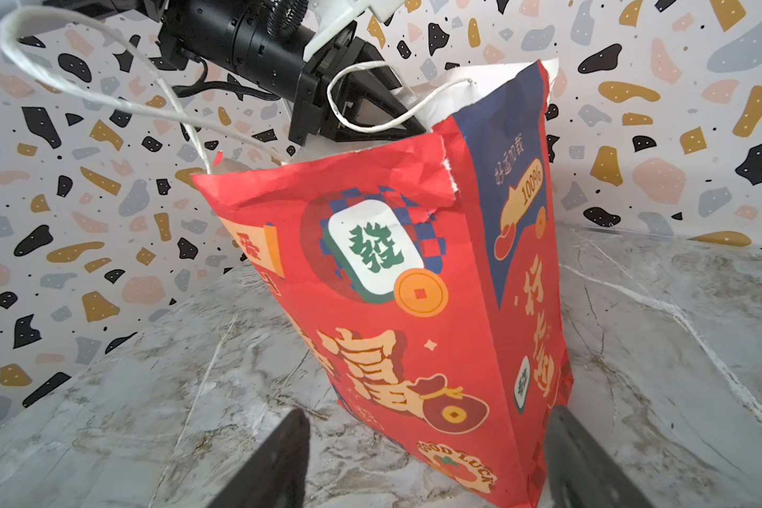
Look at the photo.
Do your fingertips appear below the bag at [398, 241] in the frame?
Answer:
yes
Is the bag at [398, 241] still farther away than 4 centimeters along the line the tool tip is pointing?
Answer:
yes
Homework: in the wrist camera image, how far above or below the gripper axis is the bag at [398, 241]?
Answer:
1.5 centimeters up
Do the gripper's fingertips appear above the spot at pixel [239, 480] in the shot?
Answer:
yes
